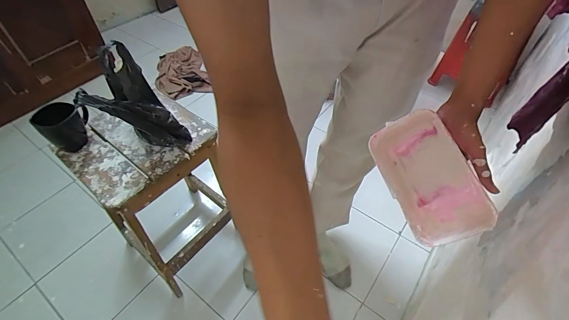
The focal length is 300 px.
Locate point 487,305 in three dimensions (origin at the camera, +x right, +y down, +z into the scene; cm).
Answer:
(29.2, 20.9, 43.2)

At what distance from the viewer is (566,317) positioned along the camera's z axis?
0.273 m

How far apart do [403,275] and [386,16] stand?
0.875 metres

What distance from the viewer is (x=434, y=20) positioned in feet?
1.667

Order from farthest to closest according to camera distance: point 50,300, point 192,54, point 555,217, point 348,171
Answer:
point 192,54, point 50,300, point 348,171, point 555,217

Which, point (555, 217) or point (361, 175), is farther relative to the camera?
point (361, 175)

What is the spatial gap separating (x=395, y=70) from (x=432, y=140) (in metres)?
0.157

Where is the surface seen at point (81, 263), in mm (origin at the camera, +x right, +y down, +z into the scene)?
(-706, 359, 1044)

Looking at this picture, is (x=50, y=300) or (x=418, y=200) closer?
(x=418, y=200)

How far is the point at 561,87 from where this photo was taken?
479 millimetres

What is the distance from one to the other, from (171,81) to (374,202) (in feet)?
4.351

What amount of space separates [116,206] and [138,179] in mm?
69

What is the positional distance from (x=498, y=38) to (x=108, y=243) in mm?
1275

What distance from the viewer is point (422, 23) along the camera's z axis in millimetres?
504

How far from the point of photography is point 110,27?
1908 mm

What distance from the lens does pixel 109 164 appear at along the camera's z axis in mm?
678

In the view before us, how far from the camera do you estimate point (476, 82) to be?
0.428 metres

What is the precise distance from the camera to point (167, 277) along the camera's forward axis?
2.858 ft

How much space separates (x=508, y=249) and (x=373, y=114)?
32.7 cm

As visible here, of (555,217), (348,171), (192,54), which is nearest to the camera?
(555,217)

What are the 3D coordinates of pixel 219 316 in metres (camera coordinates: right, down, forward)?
(-0.202, 0.491, 0.943)

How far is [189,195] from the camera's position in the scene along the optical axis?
1265mm

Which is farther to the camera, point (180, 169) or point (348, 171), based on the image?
point (348, 171)
